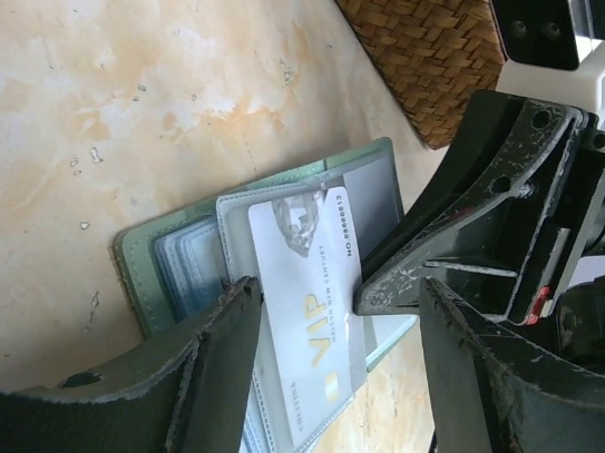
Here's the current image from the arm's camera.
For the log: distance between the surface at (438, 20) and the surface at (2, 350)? ~268 mm
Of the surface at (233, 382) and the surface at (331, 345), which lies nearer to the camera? the surface at (233, 382)
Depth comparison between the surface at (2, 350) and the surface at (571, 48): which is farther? the surface at (571, 48)
